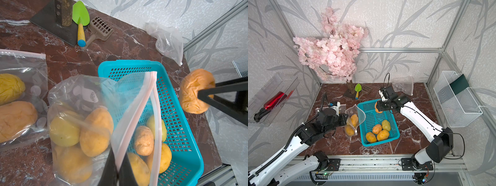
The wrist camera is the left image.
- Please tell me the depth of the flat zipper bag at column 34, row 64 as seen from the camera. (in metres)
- About 0.266 m.
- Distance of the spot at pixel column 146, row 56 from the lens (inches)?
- About 21.3 in.
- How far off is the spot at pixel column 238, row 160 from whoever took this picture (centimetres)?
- About 57.2 cm.
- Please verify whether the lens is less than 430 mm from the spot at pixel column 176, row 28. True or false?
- False.
